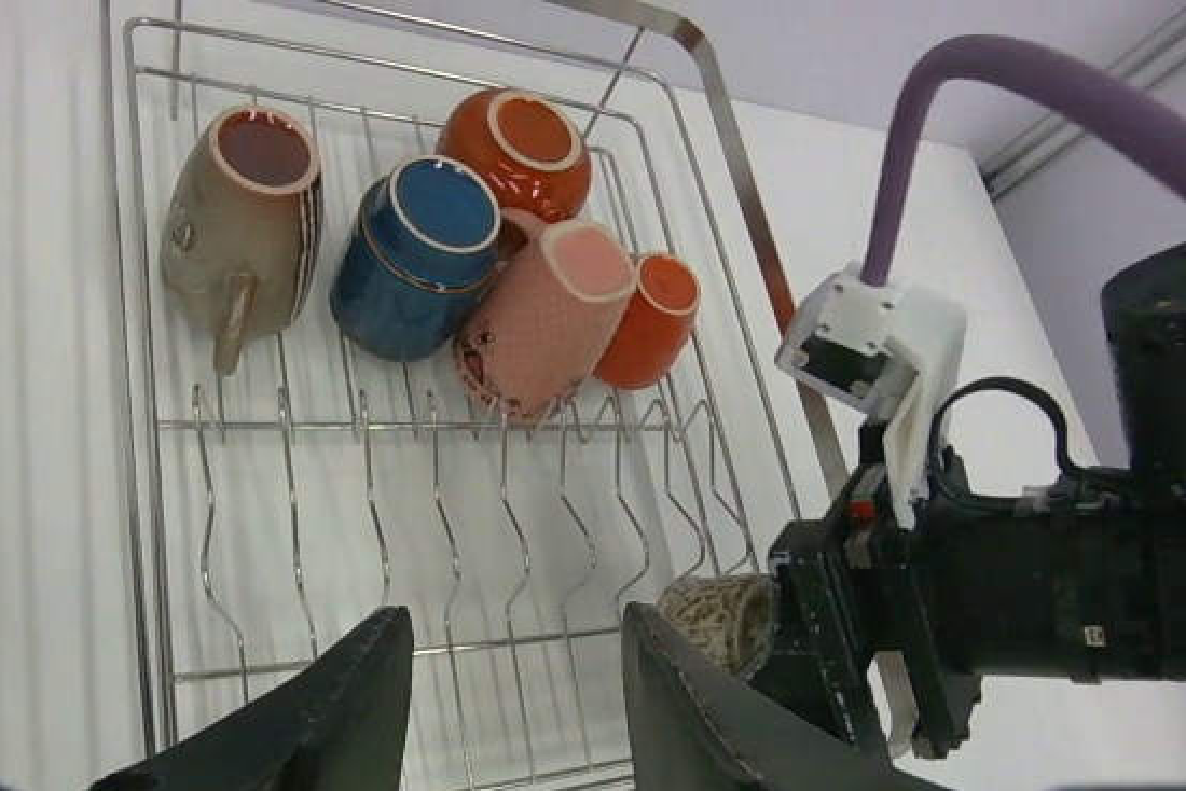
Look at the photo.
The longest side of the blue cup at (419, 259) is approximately 9.3 cm.
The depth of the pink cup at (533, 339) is 37.4 cm.
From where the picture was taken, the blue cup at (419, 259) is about 34.9 cm away.
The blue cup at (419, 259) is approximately 6.2 cm in width.
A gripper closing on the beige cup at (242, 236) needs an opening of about 5.9 cm.
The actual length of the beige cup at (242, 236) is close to 9.5 cm.
